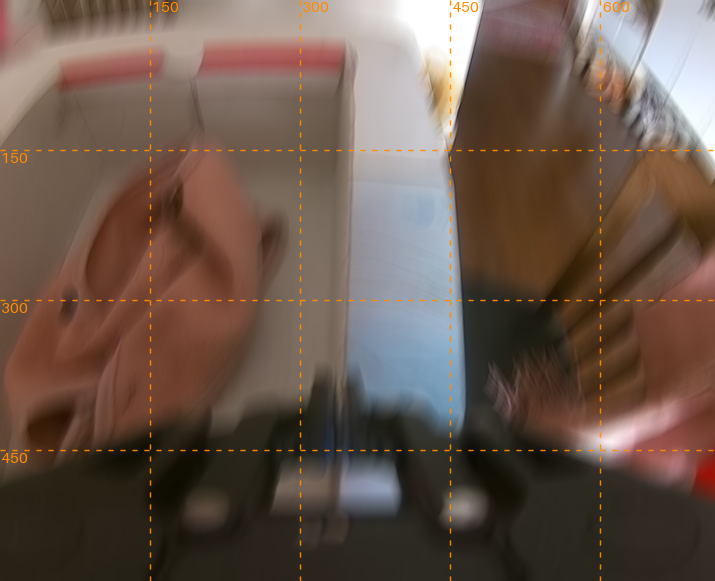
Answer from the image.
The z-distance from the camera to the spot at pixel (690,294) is 362 mm.
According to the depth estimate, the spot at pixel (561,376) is 599 mm from the camera.
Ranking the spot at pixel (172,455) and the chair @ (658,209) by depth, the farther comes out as the chair @ (658,209).
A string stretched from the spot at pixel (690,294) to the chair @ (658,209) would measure 1429 mm.
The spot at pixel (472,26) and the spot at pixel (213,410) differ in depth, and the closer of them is the spot at pixel (213,410).
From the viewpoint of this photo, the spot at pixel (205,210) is 229 mm away.
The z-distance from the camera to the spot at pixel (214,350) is 211 mm.
